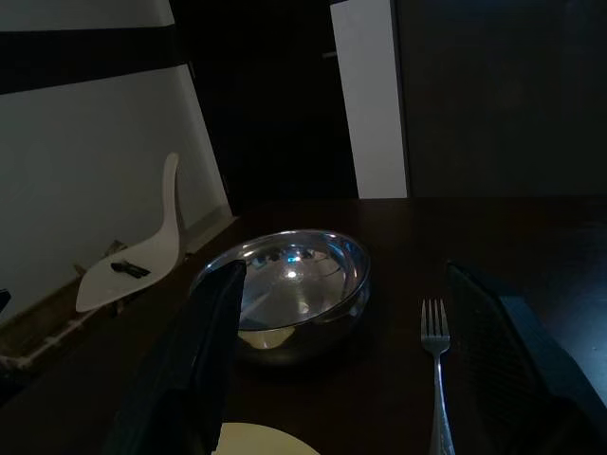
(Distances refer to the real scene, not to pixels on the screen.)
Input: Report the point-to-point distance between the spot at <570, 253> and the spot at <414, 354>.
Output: Estimated: 214 millimetres.
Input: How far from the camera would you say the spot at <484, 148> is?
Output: 880 millimetres.
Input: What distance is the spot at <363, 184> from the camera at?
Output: About 999 millimetres from the camera.
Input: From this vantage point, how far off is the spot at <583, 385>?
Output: It's about 64 millimetres away.
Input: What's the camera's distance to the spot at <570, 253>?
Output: 392 millimetres, roughly.
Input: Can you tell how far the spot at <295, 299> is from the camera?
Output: 358 millimetres or so.
